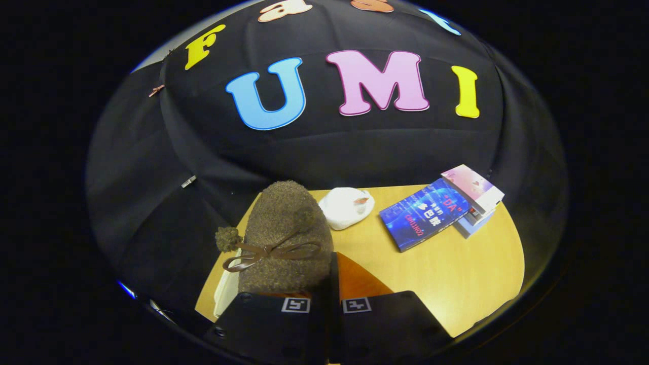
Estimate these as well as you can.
Question: How much distance lies between the storage box seen at (x=226, y=291) and the wooden table seen at (x=456, y=274), point to point?
Answer: 72.0 cm

Question: Depth to the spot at (x=207, y=143), please.
Answer: 70.6 cm

Question: In terms of distance to the camera, which is greater: the storage box seen at (x=226, y=291) or the spot at (x=202, y=161)?
Answer: The spot at (x=202, y=161)

Question: Tell me the distance from the viewpoint to the wooden table seen at (x=456, y=274).
Answer: 29.7 cm

Question: Would you say the spot at (x=425, y=192) or the spot at (x=434, y=144) is farther from the camera?
Answer: The spot at (x=434, y=144)

Question: Depth estimate for the blue book seen at (x=423, y=213), please.
Answer: 44.3 cm

